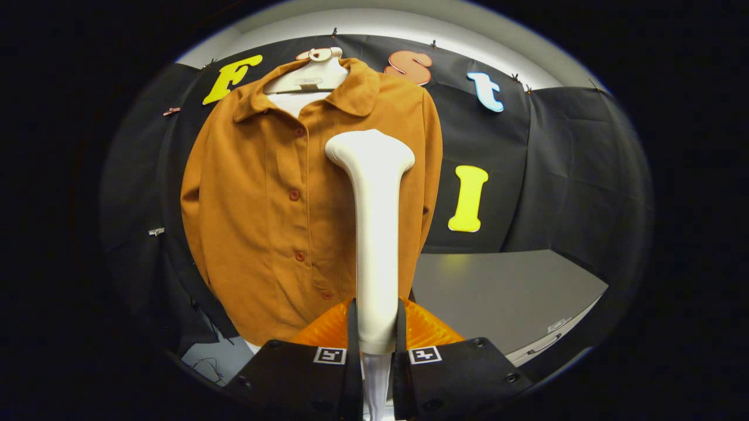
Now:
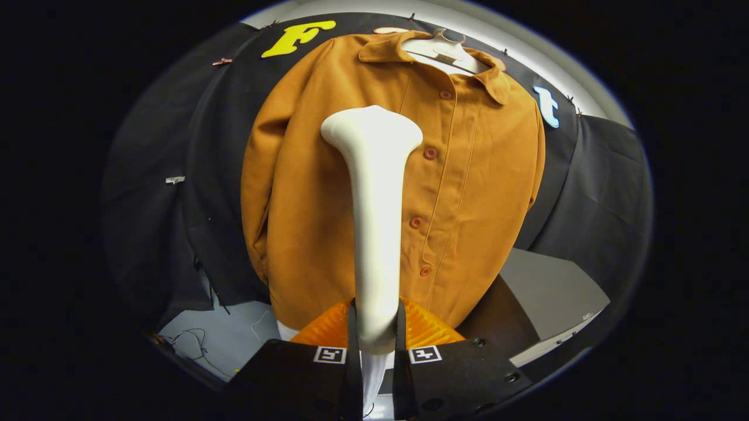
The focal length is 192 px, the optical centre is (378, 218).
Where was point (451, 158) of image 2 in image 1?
[312, 195]
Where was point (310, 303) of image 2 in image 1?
[256, 327]
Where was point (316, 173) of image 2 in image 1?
[222, 228]
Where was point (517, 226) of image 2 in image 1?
[414, 243]
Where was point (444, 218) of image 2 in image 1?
[323, 249]
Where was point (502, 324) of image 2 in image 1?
hidden
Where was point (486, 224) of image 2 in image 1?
hidden
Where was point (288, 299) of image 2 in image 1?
[241, 323]
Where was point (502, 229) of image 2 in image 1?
hidden
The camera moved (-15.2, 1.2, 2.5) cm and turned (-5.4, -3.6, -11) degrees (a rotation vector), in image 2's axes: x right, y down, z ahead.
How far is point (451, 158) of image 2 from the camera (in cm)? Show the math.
Match in image 1: (312, 195)
Lens distortion: too large to triangulate
Depth ≈ 21.6 cm
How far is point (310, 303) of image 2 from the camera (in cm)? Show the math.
Match in image 1: (256, 327)
Lens distortion: too large to triangulate
Depth ≈ 26.7 cm
